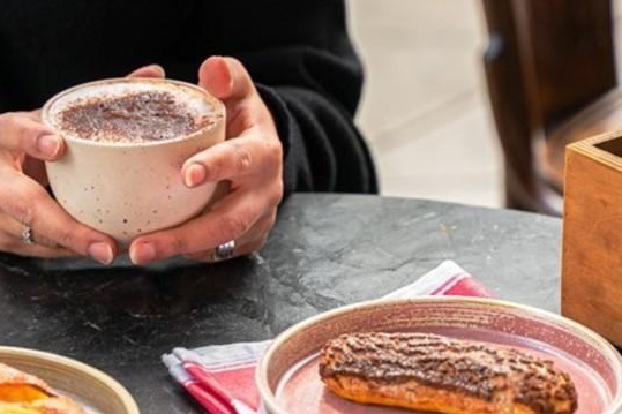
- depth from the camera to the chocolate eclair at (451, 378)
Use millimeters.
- I'd estimate 1148 millimeters.
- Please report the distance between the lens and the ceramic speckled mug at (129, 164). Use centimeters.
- Depth: 126 centimeters.
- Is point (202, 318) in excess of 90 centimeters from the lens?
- Yes
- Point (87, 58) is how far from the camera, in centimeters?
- About 159 centimeters from the camera.
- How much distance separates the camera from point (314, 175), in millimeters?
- Somewhere near 1579 millimeters.
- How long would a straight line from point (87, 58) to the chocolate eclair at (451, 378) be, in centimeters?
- roughly 52 centimeters
